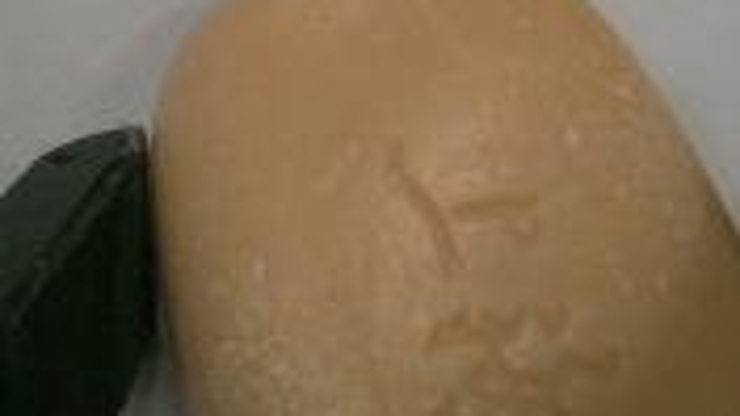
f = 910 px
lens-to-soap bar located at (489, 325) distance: 0.07 meters
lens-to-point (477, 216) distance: 0.08 meters
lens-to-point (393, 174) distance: 0.08 meters
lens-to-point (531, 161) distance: 0.08 meters
